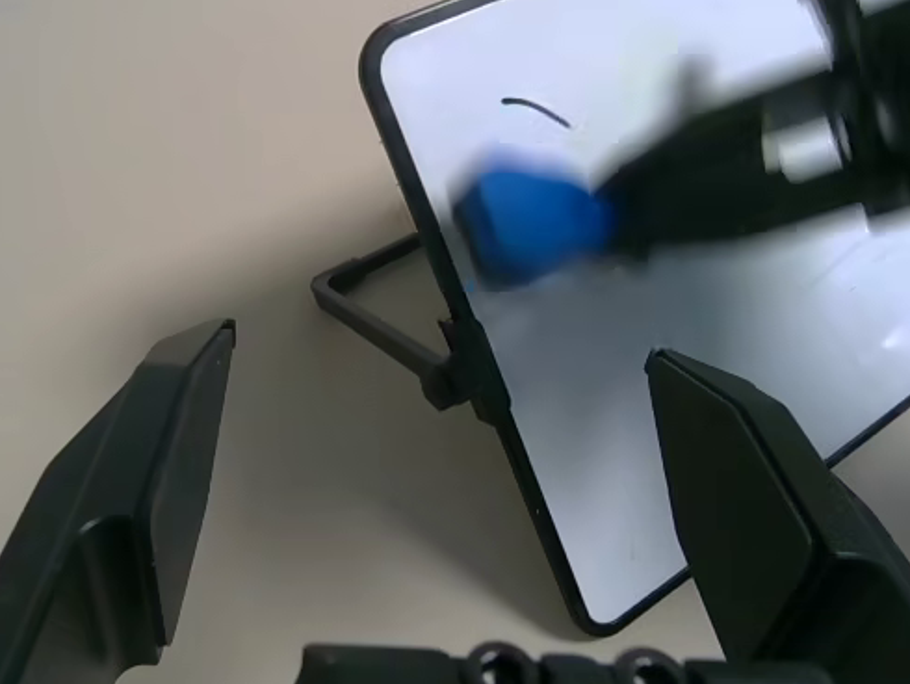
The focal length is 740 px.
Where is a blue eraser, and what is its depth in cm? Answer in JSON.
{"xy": [526, 220], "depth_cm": 20.0}
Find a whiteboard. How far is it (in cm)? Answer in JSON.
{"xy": [840, 316], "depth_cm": 28.0}
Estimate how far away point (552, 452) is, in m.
0.23
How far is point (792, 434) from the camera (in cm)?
9.4
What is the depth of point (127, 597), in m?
0.08
